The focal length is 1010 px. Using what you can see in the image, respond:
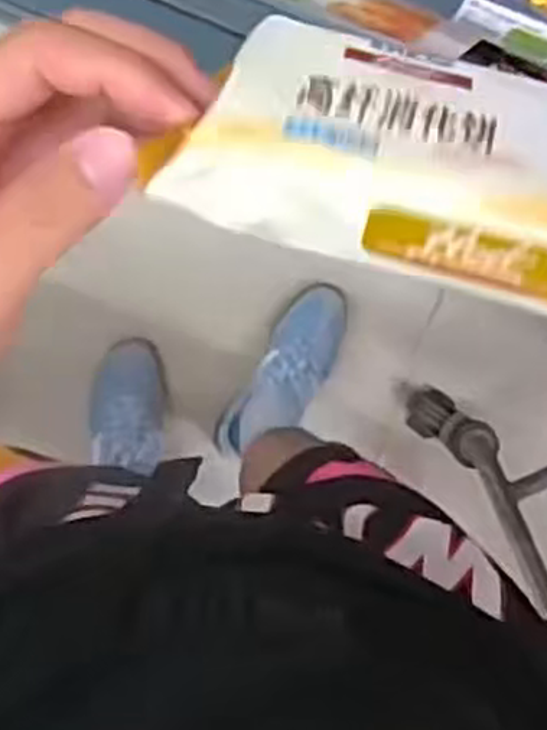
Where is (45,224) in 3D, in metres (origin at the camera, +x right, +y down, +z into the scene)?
(-0.056, -0.035, 0.241)

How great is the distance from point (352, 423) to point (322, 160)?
1133 mm

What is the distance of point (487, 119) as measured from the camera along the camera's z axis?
0.259 metres

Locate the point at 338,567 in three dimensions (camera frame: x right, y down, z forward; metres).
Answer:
(0.035, 0.110, 0.573)

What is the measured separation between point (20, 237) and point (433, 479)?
3.797 feet

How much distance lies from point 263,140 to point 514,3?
546 millimetres

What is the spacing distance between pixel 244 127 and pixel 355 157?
28mm

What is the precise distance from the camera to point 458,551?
0.653 metres

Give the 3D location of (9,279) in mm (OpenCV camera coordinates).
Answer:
(-65, -21, 244)

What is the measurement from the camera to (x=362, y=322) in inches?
54.43

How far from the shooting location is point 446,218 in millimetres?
242

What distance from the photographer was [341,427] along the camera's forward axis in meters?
1.363

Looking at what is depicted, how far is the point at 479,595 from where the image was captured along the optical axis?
617 millimetres

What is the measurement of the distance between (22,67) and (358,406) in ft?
3.772

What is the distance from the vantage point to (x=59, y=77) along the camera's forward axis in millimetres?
243

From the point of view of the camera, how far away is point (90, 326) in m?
1.418

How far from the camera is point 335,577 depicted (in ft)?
1.838

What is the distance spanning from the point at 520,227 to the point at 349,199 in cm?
4.1
